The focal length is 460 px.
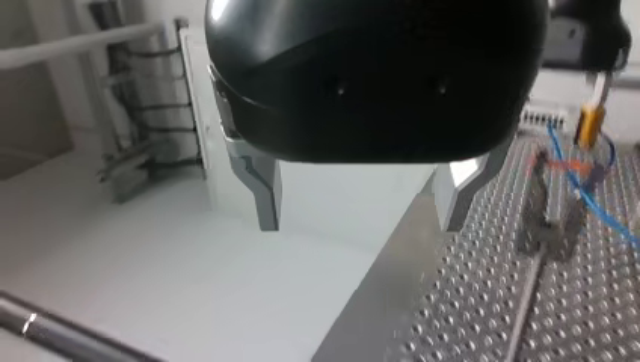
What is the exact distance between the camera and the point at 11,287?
153.3 centimetres

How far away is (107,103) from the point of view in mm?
1885

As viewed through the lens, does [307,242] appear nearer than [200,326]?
No

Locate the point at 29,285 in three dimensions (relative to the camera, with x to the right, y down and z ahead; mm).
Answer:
(-987, 303, 1534)

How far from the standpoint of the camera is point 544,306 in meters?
0.38

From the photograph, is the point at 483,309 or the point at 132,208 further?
the point at 132,208

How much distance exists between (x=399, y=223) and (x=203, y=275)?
1168 mm

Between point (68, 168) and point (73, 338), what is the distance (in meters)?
2.21

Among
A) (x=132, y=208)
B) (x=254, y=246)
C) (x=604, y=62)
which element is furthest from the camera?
(x=132, y=208)

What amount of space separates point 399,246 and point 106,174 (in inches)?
66.32

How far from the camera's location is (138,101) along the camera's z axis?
1958 millimetres

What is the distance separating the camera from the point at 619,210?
1.688 feet

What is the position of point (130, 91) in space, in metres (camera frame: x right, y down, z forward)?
(-0.811, -0.434, 1.919)

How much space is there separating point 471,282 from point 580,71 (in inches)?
7.63

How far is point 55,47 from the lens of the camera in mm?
1511

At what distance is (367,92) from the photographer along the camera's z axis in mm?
82

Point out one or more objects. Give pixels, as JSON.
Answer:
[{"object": "clip", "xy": [548, 222]}]

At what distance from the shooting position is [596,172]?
0.60 meters
